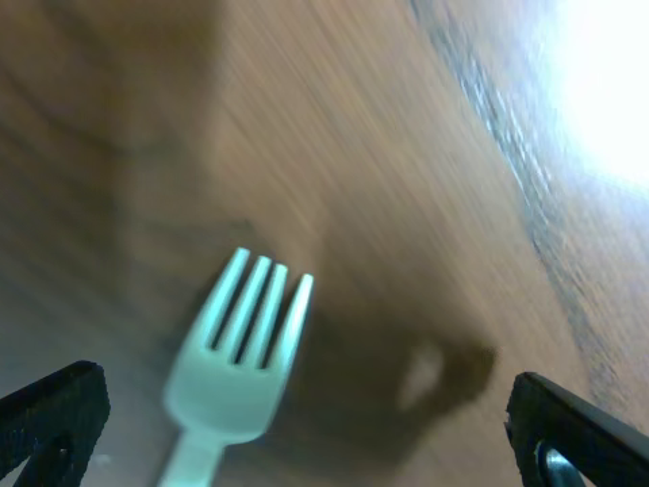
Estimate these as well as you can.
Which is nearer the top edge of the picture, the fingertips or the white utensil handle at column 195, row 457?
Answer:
the fingertips
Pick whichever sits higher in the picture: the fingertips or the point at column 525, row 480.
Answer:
the fingertips
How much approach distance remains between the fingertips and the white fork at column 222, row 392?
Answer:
0.6cm
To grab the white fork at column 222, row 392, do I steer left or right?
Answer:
left
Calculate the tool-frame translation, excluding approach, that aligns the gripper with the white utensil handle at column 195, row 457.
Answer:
3.1cm to the left, 3.8cm down
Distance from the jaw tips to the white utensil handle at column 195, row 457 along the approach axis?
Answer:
1.7cm
